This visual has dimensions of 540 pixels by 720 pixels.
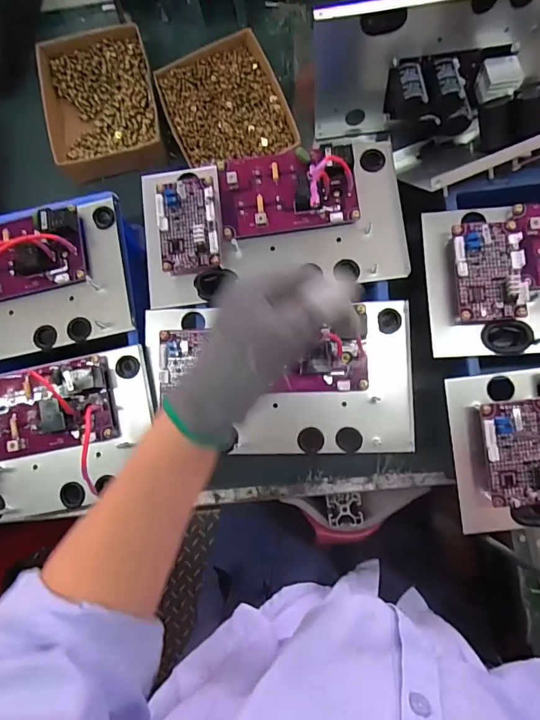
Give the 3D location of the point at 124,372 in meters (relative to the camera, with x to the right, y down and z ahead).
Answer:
(-0.147, 0.013, 0.456)

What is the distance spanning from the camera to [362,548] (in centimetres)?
85.9

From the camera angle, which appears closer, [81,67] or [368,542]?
[81,67]

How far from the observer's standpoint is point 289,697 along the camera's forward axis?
247 mm

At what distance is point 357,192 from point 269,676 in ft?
1.358

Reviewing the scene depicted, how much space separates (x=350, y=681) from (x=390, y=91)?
57.2 cm

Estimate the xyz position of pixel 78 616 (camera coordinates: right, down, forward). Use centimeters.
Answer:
(-11.5, 15.5, 27.1)

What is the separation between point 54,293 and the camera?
0.471m

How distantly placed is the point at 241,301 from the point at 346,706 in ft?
0.794

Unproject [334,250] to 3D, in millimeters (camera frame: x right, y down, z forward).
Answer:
(65, -111, 457)

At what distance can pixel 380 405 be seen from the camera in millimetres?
440

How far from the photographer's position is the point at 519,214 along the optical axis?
436 mm

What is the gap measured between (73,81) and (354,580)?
701mm

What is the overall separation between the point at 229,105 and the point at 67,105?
221 millimetres

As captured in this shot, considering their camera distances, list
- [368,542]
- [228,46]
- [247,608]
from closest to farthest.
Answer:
[247,608] → [228,46] → [368,542]

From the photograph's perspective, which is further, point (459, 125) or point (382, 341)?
point (459, 125)

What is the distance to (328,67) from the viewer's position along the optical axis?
551 millimetres

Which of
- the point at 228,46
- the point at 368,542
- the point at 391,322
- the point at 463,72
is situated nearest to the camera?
the point at 391,322

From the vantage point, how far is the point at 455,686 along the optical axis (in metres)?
0.276

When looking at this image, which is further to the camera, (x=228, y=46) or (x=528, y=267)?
(x=228, y=46)

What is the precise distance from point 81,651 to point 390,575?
714 mm

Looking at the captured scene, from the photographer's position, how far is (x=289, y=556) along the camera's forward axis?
1.902 feet

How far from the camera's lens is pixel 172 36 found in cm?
62.1
